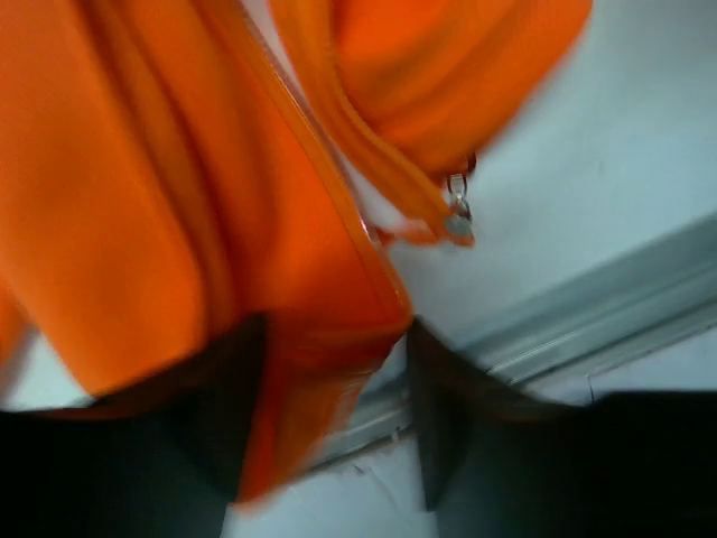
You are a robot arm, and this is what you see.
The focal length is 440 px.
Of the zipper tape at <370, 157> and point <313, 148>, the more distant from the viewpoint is point <313, 148>.
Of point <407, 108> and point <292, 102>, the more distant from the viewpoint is point <292, 102>.
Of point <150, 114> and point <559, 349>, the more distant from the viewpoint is point <559, 349>.
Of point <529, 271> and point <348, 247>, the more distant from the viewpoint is point <529, 271>.
